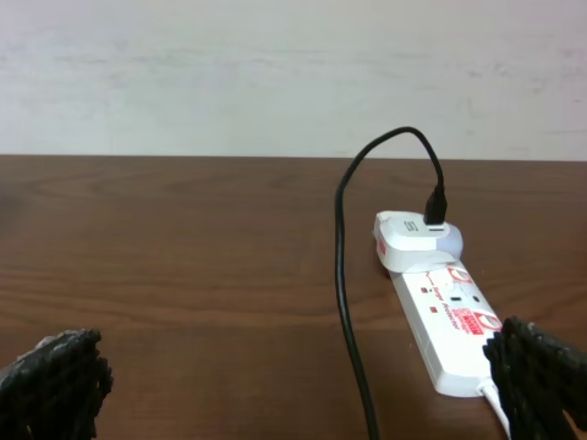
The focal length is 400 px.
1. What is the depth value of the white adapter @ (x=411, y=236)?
33.8 cm
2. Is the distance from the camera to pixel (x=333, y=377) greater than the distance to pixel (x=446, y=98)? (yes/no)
no
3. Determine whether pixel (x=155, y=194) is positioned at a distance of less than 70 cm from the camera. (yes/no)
yes
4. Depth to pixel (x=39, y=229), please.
43.4 cm
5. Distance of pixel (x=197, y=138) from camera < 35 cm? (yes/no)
no
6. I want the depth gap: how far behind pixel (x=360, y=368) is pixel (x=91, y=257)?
10.6 cm
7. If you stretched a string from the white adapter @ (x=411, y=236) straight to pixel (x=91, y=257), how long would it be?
30.9 cm
